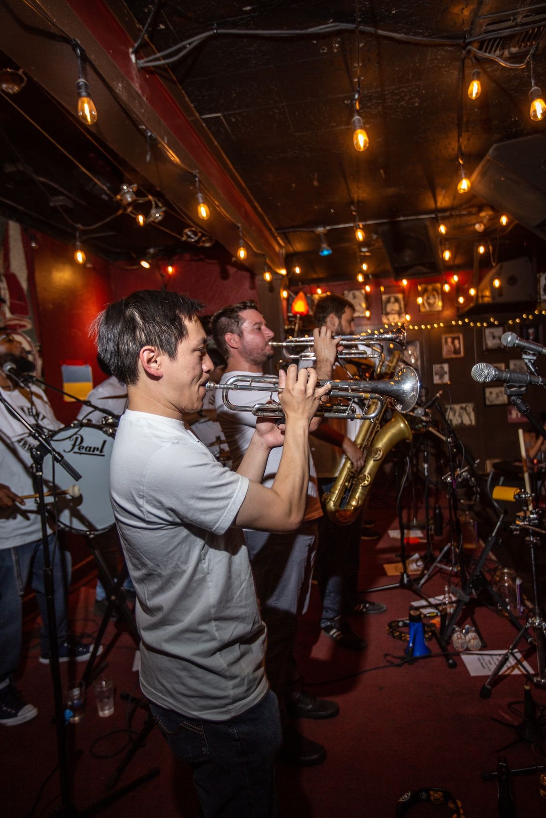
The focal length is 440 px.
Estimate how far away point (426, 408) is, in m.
3.639
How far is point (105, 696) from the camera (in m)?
2.846
